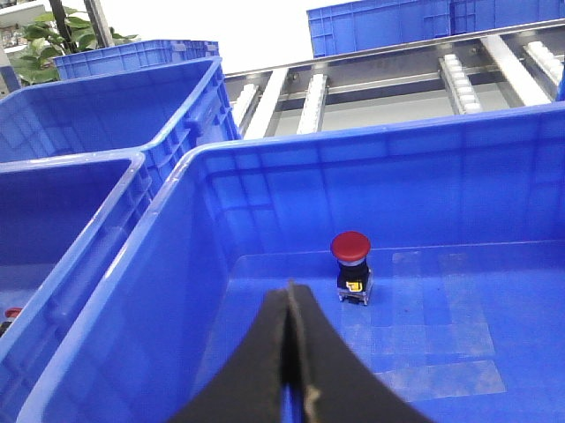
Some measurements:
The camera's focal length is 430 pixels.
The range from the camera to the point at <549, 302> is 42.0 cm.
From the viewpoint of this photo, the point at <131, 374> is 32.9 cm away.
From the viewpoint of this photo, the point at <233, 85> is 112.6 cm away.
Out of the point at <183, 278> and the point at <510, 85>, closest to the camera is the point at <183, 278>.
